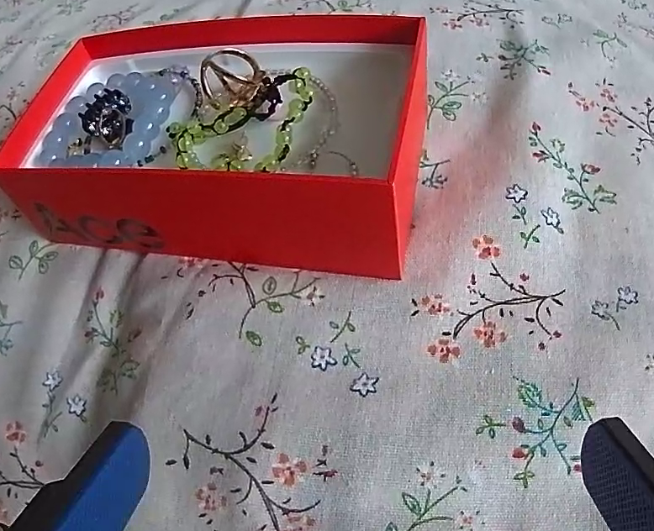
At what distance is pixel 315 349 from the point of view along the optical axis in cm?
18.9

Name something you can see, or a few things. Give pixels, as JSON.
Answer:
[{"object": "green bead bracelet", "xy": [228, 124]}, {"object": "gold ring", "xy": [230, 77]}]

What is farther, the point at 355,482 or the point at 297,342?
the point at 297,342

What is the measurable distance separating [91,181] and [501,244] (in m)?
0.16

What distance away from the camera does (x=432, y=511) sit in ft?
0.51

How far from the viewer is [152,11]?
0.35 m

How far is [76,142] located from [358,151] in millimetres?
133

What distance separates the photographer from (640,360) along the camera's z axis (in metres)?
0.17

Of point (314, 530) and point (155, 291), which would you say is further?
point (155, 291)

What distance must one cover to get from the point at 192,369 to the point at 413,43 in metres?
0.16

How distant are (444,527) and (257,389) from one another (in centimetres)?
8.1

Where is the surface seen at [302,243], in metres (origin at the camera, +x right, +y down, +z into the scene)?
(-0.009, -0.008, 0.187)

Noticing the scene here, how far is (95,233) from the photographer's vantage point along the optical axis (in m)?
0.22

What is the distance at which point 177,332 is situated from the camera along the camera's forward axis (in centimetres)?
19.5

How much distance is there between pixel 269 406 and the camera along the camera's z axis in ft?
0.58

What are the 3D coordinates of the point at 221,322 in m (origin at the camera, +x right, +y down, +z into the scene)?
(-0.041, 0.022, 0.196)

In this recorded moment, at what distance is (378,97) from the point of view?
19.4 cm

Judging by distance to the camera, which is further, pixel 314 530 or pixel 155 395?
pixel 155 395
